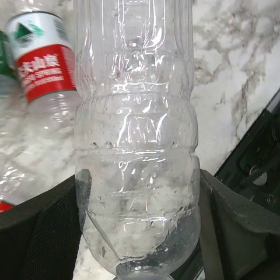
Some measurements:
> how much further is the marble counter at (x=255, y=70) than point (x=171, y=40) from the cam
291 mm
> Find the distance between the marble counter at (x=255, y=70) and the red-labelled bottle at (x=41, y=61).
319 mm
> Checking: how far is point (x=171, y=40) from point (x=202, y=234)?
92 mm
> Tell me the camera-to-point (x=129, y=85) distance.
103 mm
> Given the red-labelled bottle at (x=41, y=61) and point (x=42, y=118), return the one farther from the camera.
Point (x=42, y=118)
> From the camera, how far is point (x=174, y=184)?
102 mm
